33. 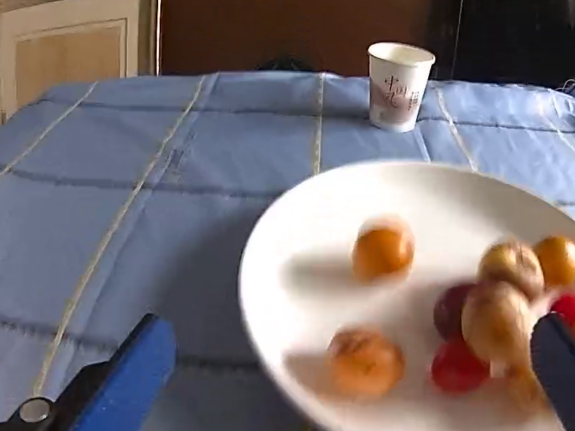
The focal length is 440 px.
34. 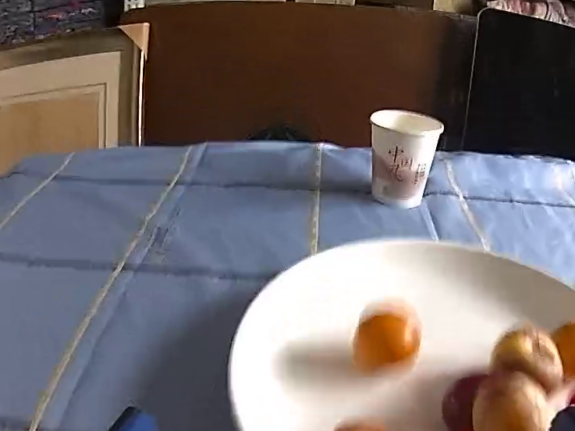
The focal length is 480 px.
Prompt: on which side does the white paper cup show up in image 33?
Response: right

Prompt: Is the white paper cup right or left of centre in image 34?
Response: right

